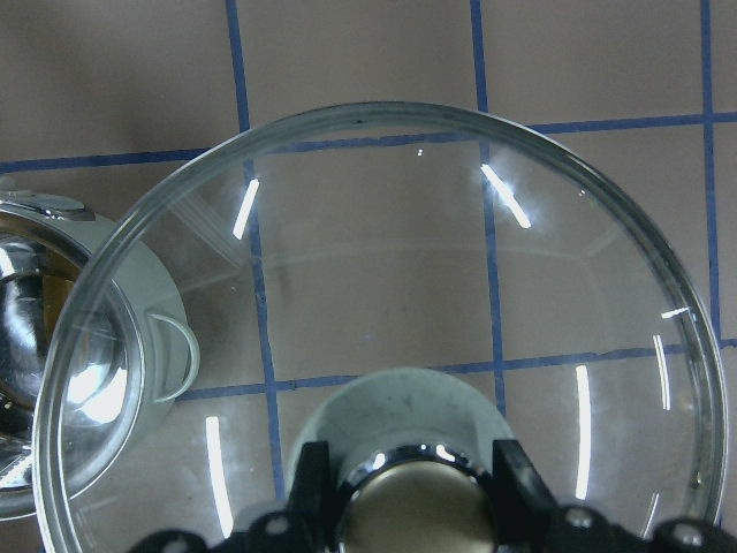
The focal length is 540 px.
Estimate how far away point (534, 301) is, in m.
0.554
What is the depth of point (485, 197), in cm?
53.7
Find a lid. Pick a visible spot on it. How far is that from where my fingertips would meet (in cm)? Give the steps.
Where the fingertips would meet: pixel (410, 469), depth ~ 16.0 cm
Lid: pixel (343, 242), depth ~ 53.7 cm
Ahead = object depth - fingertip depth = 53.7 - 16.0 = 37.7 cm
Right of the fingertips ~ -3.9 cm
Down from the fingertips ~ -9.2 cm
Distance = sqrt(ahead**2 + right**2 + down**2) = sqrt(37.7**2 + (-3.9)**2 + (-9.2)**2) = 39.0 cm
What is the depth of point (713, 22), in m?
0.537
